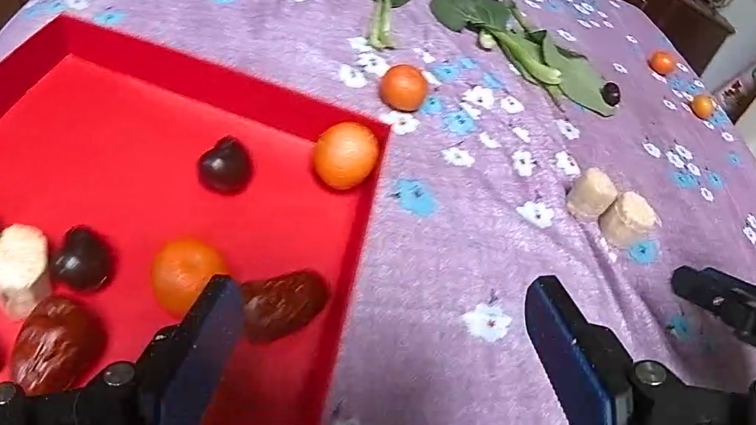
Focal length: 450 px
grip width for the dark cherry at (226, 167) = 2.8 cm
the orange at (182, 266) vs the red tray nearer camera = the orange
